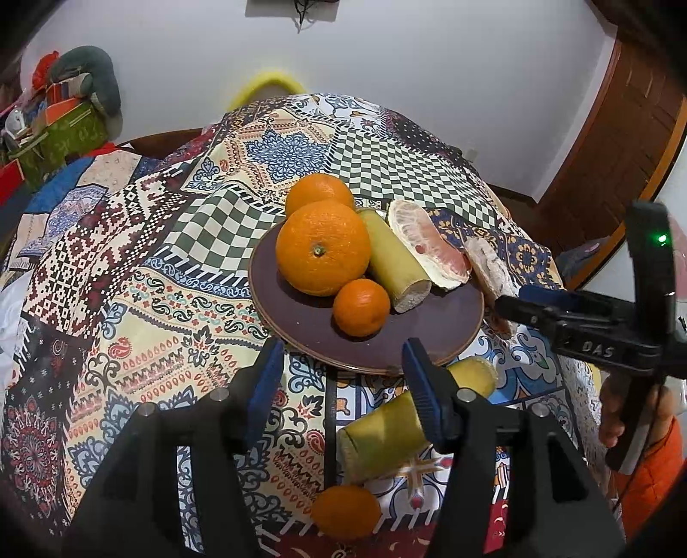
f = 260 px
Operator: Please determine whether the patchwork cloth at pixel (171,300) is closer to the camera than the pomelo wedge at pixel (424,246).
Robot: Yes
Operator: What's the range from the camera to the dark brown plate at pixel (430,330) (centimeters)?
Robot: Roughly 18.6 cm
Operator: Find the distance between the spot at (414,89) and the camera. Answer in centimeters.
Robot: Roughly 112.3 cm
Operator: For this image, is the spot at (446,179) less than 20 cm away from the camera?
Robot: No
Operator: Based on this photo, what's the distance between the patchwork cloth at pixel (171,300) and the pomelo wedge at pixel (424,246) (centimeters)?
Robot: Roughly 21.2 cm
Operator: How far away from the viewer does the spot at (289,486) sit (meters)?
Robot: Roughly 0.109 m
